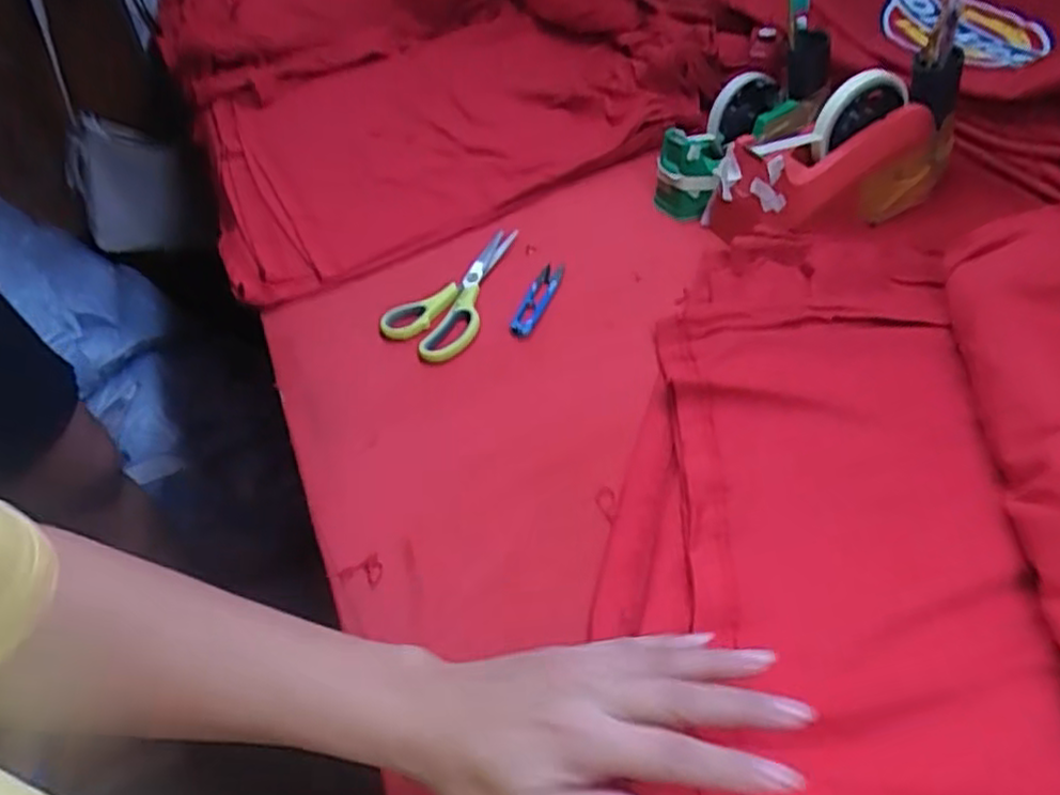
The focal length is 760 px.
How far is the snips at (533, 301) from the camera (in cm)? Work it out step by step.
Edge pixels: (559, 264), (519, 338)
Physical span across the view ≈ 7.3 cm
Span in pixels = √((559 - 519)² + (338 - 264)²) = 84 px
Depth = focal length · physical span / span in pixels = 760 · 7.3 / 84 = 66.0 cm
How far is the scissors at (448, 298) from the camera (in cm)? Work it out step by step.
Edge pixels: (379, 332), (517, 233)
Physical span across the view ≈ 15.1 cm
Span in pixels = √((517 - 379)² + (332 - 233)²) = 170 px
Depth = focal length · physical span / span in pixels = 760 · 15.1 / 170 = 67.5 cm
